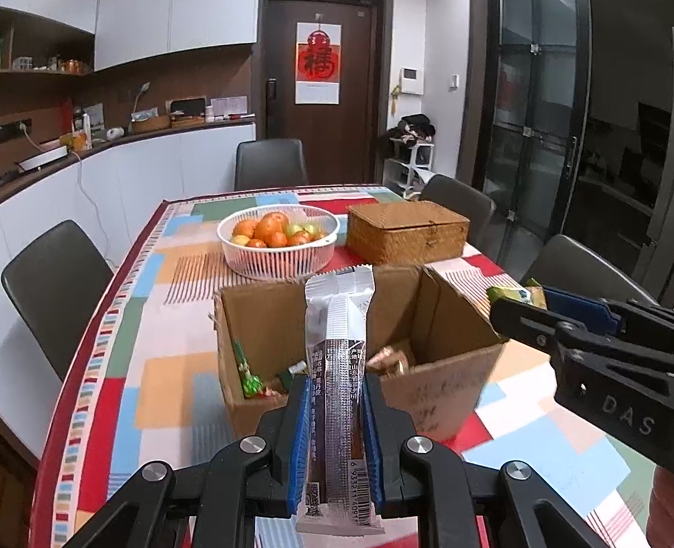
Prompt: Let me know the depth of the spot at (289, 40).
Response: 76.4 in, roughly.

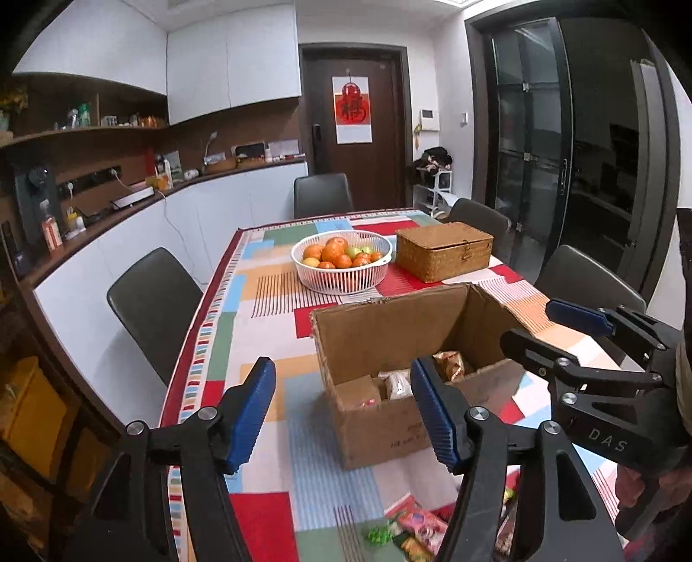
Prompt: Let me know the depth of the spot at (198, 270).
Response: 66.9 in, roughly.

